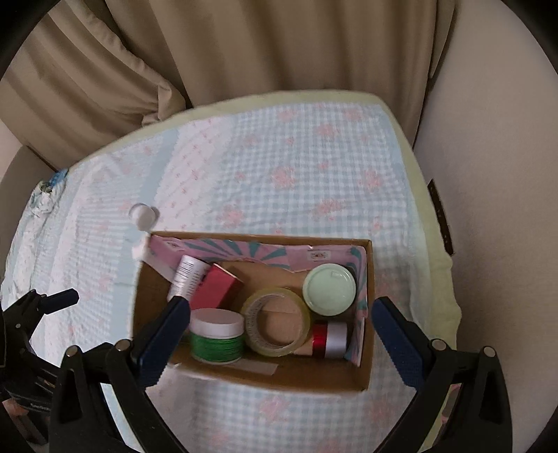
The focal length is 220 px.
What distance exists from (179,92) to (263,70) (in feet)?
0.97

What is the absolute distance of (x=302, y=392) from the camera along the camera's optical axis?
166mm

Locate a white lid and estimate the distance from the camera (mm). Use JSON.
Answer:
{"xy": [216, 334], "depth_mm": 212}

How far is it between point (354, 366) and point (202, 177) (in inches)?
16.97

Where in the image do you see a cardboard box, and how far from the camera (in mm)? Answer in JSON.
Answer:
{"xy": [264, 377], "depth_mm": 189}

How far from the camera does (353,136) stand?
1.276ft

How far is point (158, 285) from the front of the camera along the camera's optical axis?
0.935 feet

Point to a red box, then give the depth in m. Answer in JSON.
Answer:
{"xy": [218, 286], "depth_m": 0.284}

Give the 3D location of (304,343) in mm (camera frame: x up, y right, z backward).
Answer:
(-142, 33, -260)

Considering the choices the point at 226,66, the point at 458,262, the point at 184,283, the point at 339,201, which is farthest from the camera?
the point at 226,66

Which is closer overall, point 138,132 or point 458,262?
point 458,262

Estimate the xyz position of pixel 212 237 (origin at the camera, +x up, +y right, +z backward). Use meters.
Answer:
(0.001, -0.085, -0.255)

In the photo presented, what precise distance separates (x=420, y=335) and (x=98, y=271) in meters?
0.61

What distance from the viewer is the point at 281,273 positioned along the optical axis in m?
0.31

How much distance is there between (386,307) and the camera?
9.2 centimetres

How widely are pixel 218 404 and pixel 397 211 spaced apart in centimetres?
42.3

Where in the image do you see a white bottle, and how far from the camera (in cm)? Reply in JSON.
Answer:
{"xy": [188, 272], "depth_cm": 29.0}

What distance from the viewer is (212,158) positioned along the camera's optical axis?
0.44m

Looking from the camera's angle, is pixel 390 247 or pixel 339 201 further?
pixel 339 201

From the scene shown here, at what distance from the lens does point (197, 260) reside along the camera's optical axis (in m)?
0.30

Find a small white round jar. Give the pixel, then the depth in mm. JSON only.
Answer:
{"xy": [142, 216], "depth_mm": 375}

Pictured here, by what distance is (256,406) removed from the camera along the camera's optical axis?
0.24 m

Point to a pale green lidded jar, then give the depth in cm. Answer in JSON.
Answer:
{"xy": [330, 289], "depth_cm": 25.3}
